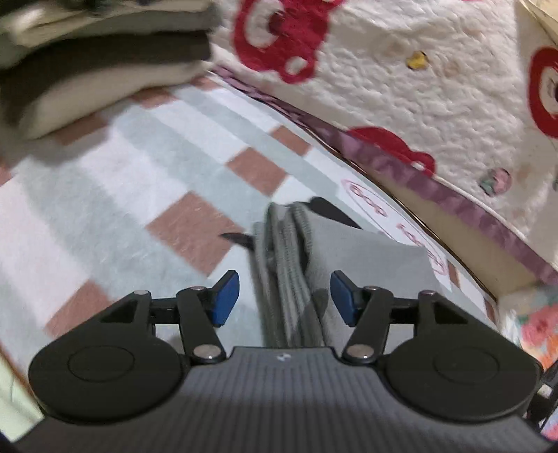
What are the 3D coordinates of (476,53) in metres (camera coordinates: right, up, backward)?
(0.349, 0.300, -0.279)

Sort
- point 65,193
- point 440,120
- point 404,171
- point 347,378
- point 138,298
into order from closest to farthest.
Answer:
1. point 347,378
2. point 138,298
3. point 65,193
4. point 440,120
5. point 404,171

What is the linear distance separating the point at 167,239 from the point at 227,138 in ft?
0.514

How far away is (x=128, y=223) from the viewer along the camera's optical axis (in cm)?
17.1

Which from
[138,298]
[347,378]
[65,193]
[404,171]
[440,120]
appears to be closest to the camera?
[347,378]

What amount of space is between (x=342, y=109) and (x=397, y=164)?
5.91 inches

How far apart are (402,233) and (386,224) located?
4.9 cm

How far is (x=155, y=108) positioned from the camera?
0.250 m

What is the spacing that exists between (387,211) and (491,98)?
0.308m

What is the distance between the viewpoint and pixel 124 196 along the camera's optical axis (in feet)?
0.589

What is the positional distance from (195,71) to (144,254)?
314 millimetres

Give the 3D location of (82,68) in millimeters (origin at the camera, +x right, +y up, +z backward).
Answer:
(-209, 164, -177)

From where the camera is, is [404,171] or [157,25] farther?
[404,171]

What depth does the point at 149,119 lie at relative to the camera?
23.7cm

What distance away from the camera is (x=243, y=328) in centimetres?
17.0

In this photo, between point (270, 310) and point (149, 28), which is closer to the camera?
point (270, 310)

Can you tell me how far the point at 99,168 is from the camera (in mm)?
176

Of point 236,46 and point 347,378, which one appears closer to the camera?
point 347,378

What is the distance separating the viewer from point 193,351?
0.062 meters

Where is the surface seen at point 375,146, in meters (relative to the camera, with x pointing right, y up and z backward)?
(0.183, 0.152, -0.458)

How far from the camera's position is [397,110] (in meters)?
0.405

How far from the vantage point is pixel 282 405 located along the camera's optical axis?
46mm

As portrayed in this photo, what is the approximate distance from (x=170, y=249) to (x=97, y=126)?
0.148m
